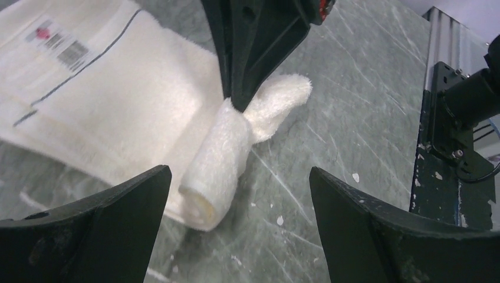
(1) how much to nudge the hand left or right for the towel at (113, 105)
Answer in inches. Just the number. Positive means right.
Solution: -4.2
(2) Question for the scene: gripper goes 1 inch ahead in its facing direction — is the towel at (113, 105) still beyond it? Answer yes or no.
Solution: Yes
